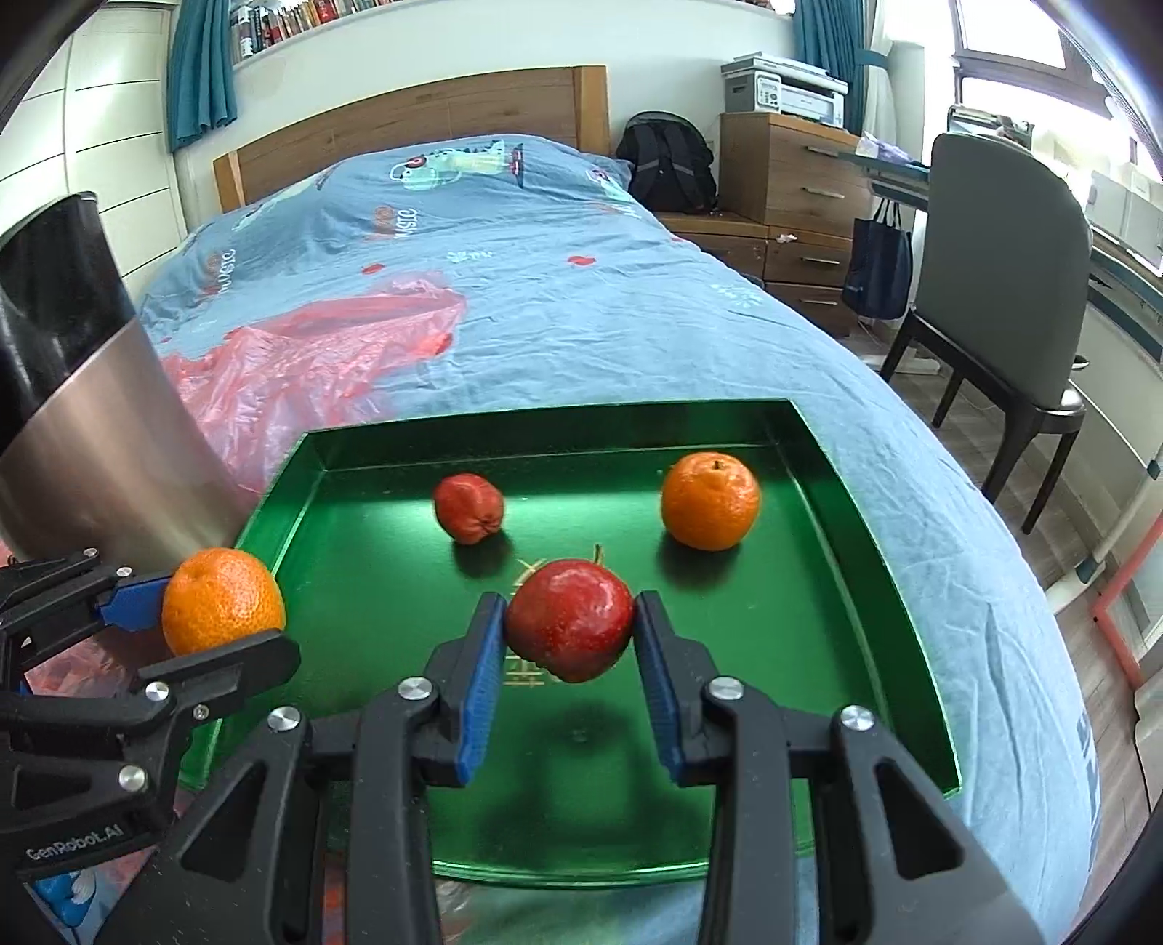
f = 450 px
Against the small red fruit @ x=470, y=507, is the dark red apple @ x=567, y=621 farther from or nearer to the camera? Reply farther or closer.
closer
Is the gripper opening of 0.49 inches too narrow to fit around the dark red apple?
yes
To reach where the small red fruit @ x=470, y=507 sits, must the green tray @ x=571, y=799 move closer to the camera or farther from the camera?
farther
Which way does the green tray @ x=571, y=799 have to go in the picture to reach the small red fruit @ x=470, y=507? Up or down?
up
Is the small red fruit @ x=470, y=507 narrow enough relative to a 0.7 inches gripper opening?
no
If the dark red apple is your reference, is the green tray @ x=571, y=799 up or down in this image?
down
